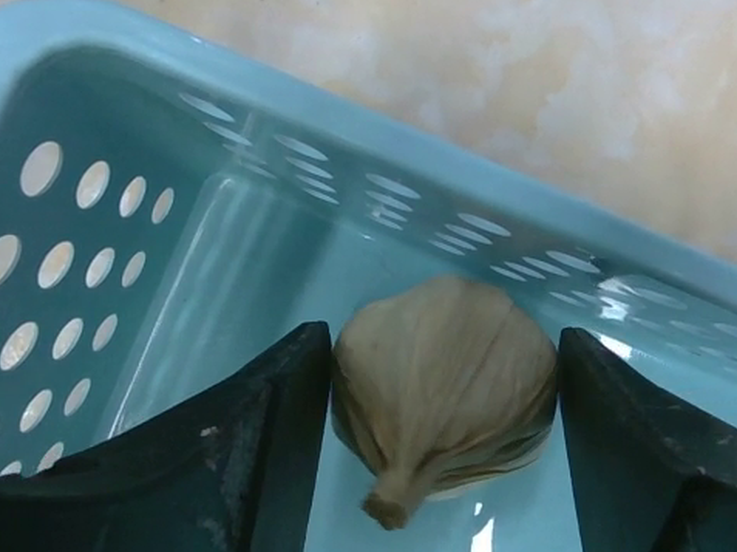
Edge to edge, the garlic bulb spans 4 cm.
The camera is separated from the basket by 13 cm.
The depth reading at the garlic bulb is 12 cm.
